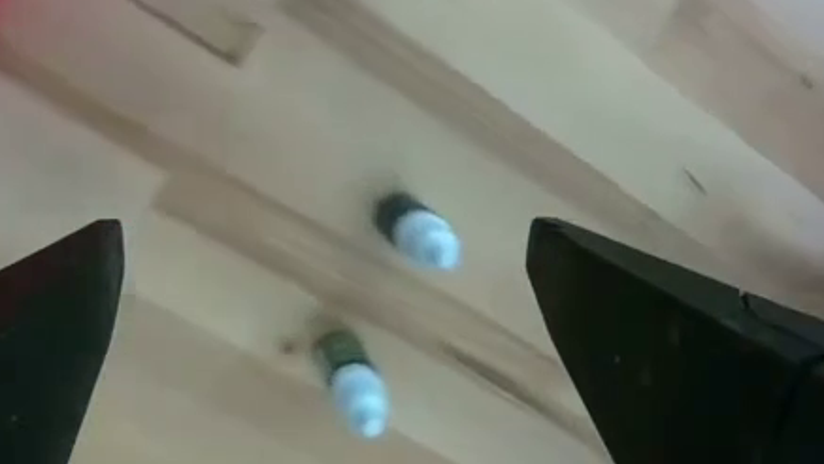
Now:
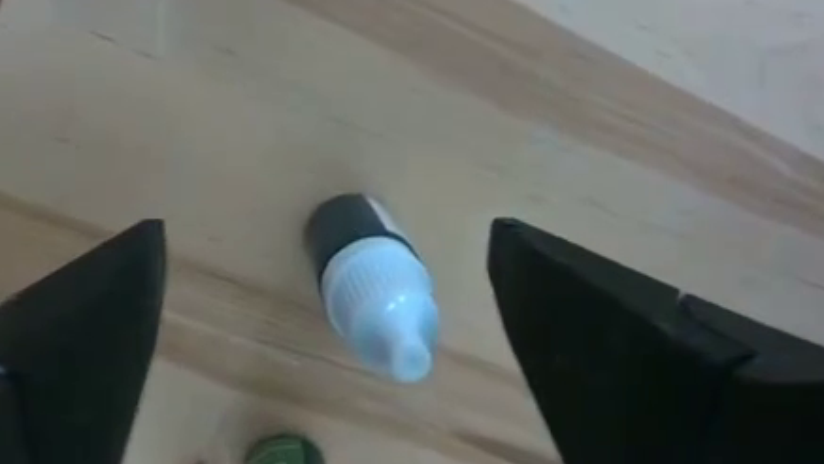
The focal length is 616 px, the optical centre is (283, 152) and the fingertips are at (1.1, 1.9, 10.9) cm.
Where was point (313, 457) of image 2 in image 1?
[359, 348]
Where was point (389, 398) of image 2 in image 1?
[404, 316]
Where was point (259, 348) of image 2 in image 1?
[334, 275]
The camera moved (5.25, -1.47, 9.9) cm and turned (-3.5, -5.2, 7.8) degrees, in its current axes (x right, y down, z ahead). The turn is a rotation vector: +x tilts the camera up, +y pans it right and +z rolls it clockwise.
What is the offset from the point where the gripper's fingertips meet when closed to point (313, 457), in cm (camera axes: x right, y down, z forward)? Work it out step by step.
In image 1: (359, 348)
Lens distortion: small
Without the rotation = (359, 348) rotated by (3.5, 5.2, -7.8) degrees = (438, 295)
Parallax in y = 295 - 457 = -162 px
Pixels from centre = 295 - 152 = 143 px
Depth = (focal length × move down - pixels from centre × move ahead) / parallax = (616 × (-1.47) - 143 × 9.9) / (-162) = (-905.52 - 1415.7) / (-162) = -2321.22 / (-162) = 14.3 cm
Right of the camera = (x - centre x) × depth / focal length = (313 - 283) × 14.3 / 616 = 0.7 cm
Down from the camera = (y - centre y) × depth / focal length = (457 - 152) × 14.3 / 616 = 7.1 cm
From the fingertips = (right, down, depth) - fingertips = (0.7, 7.1, 14.3) - (1.1, 1.9, 10.9) = (-0.4, 5.2, 3.4) cm
If I closed now, would that point be between the fingertips? no
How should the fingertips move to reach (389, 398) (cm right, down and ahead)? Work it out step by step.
In image 1: (404, 316)
Lens distortion: small
Without the rotation = (404, 316) rotated by (3.5, 5.2, -7.8) degrees = (480, 258)
Parallax in y = 258 - 398 = -140 px
Pixels from centre = 258 - 152 = 106 px
Depth = (focal length × move down - pixels from centre × move ahead) / parallax = (616 × (-1.47) - 106 × 9.9) / (-140) = (-905.52 - 1049.4) / (-140) = -1954.92 / (-140) = 14.0 cm
Right of the camera = (x - centre x) × depth / focal length = (389 - 283) × 14.0 / 616 = 2.4 cm
Down from the camera = (y - centre y) × depth / focal length = (398 - 152) × 14.0 / 616 = 5.6 cm
From the fingertips = (right, down, depth) - fingertips = (2.4, 5.6, 14.0) - (1.1, 1.9, 10.9) = (1.3, 3.7, 3.1) cm
If I closed now, would that point be between the fingertips? no
